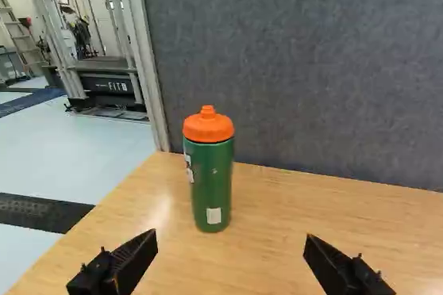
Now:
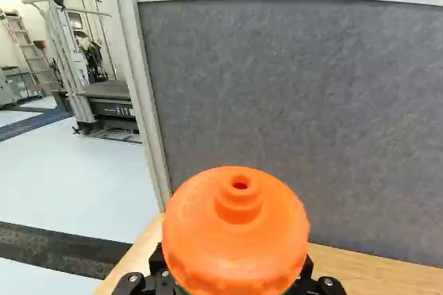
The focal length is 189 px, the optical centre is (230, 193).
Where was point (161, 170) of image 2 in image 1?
[156, 102]
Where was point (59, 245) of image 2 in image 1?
[60, 211]
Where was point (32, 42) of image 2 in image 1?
[17, 19]
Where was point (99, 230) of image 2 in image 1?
[98, 198]
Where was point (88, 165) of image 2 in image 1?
[82, 140]
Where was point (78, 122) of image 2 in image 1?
[70, 99]
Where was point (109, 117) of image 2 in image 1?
[100, 94]
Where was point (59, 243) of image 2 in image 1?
[59, 209]
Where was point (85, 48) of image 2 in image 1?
[72, 25]
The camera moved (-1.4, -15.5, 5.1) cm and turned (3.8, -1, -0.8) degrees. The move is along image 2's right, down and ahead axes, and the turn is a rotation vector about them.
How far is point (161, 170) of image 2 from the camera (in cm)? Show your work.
Same point in image 1: (156, 102)
Lens distortion: small
Corrected for the turn = (156, 102) rotated by (-3.8, 1, 0.8) degrees = (163, 117)
Disparity in y = 117 − 170 = -53 px
Pixels from centre = 117 − 193 = -76 px
Depth = (focal length × move down − pixels from centre × move ahead) / disparity = (189 × (-15.5) − (-76) × 5.1) / (-53) = (-2929.5 − (-387.6)) / (-53) = -2541.9 / (-53) = 48.0 cm
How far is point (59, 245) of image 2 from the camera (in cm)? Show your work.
Same point in image 1: (60, 211)
Lens distortion: small
Corrected for the turn = (60, 211) rotated by (-3.8, 1, 0.8) degrees = (64, 221)
Disparity in y = 221 − 245 = -24 px
Pixels from centre = 221 − 193 = 28 px
Depth = (focal length × move down − pixels from centre × move ahead) / disparity = (189 × (-15.5) − 28 × 5.1) / (-24) = (-2929.5 − 142.8) / (-24) = -3072.3 / (-24) = 128.0 cm
